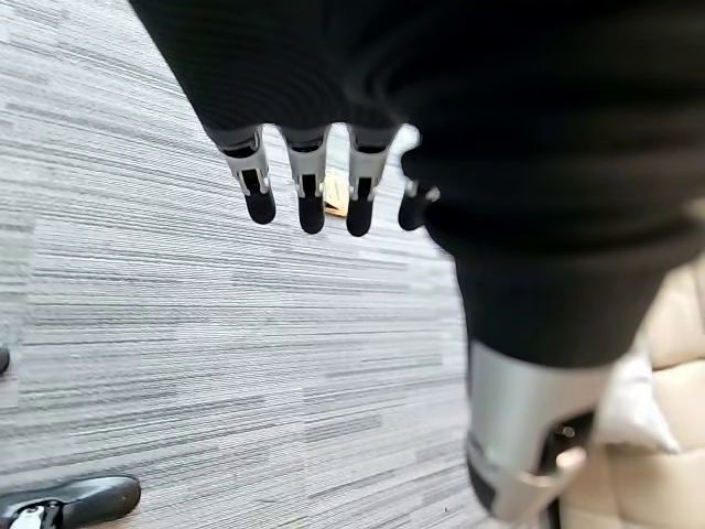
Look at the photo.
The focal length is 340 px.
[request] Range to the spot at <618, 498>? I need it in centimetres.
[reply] The spot at <618, 498> sits about 94.4 cm away.
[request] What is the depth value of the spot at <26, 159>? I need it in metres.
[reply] Close to 0.538 m.
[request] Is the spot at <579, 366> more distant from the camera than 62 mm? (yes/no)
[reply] no
